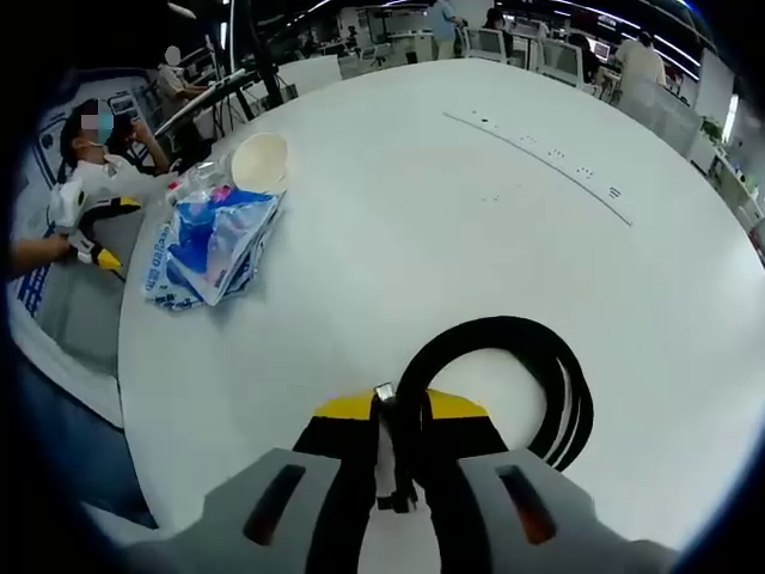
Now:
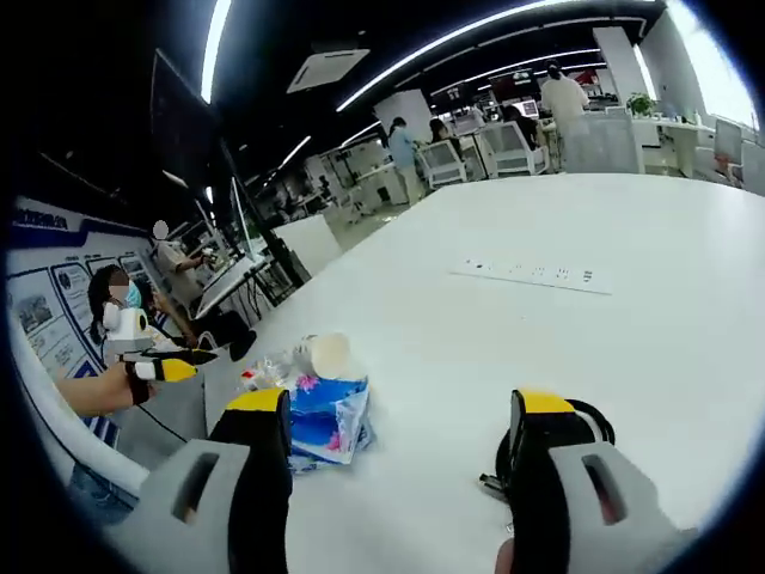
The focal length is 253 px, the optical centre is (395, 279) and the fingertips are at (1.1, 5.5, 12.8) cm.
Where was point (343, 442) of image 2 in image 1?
[212, 269]
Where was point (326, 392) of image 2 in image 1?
[229, 204]
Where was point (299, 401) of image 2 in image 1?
[203, 214]
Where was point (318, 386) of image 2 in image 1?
[229, 198]
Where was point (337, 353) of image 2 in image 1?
[271, 163]
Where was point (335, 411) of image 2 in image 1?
[214, 223]
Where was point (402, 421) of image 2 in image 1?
[304, 264]
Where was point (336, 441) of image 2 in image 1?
[206, 266]
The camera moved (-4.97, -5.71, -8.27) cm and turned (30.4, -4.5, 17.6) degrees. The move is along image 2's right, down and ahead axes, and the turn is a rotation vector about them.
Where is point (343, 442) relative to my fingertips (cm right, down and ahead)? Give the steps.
In image 1: (212, 269)
Lens distortion: too large to triangulate
Depth ≈ 21.2 cm
Right of the camera ≈ -5.3 cm
Down from the camera ≈ 16.4 cm
Offset = (right, down, depth) - fingertips = (-5.3, 16.4, 21.2) - (1.1, 5.5, 12.8) = (-6.4, 10.9, 8.4) cm
Would the fingertips close on that exact spot? no
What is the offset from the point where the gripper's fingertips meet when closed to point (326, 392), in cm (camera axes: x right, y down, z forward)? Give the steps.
In image 1: (229, 204)
Lens distortion: too large to triangulate
Depth ≈ 28.7 cm
Right of the camera ≈ -8.6 cm
Down from the camera ≈ 14.2 cm
Offset = (right, down, depth) - fingertips = (-8.6, 14.2, 28.7) - (1.1, 5.5, 12.8) = (-9.7, 8.7, 15.9) cm
Would the fingertips close on that exact spot? no
